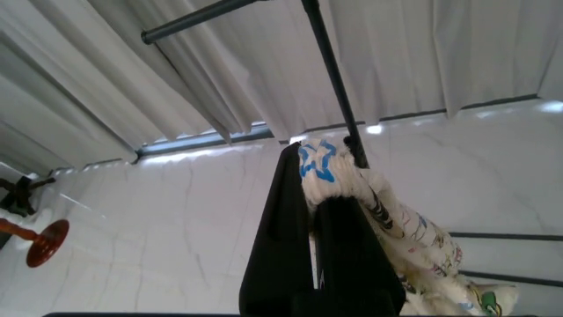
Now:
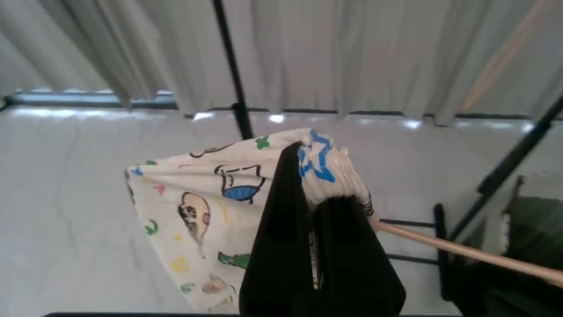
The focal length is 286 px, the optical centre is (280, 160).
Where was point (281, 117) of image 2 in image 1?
[380, 127]
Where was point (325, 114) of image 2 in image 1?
[431, 114]
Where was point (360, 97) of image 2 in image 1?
[473, 88]
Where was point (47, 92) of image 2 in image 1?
[165, 140]
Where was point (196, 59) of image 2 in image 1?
[284, 86]
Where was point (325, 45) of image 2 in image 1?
[421, 41]
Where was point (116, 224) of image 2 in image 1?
[236, 256]
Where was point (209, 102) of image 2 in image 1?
[302, 125]
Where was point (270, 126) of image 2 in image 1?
[368, 139]
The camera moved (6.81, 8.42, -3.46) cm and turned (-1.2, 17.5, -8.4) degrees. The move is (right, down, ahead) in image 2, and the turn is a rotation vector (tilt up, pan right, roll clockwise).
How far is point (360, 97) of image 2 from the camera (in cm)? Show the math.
Same point in image 1: (473, 88)
Lens distortion: small
With the camera's turn undone = (473, 88) rotated by (1.2, -17.5, 8.4) degrees = (373, 111)
Parallax in y = 111 - 97 = 14 px
Pixels from centre = 111 - 160 = -49 px
Depth = (focal length * move down - pixels from centre * move ahead) / parallax = (286 * 8.42 - (-49) * (-3.46)) / 14 = (2408.12 - 169.54) / 14 = 2238.58 / 14 = 159.9 cm
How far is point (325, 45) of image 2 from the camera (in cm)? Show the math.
Same point in image 1: (421, 41)
Lens distortion: small
With the camera's turn undone = (421, 41) rotated by (1.2, -17.5, 8.4) degrees = (339, 60)
Parallax in y = 60 - 45 = 15 px
Pixels from centre = 60 - 160 = -100 px
Depth = (focal length * move down - pixels from centre * move ahead) / parallax = (286 * 8.42 - (-100) * (-3.46)) / 15 = (2408.12 - 346) / 15 = 2062.12 / 15 = 137.5 cm
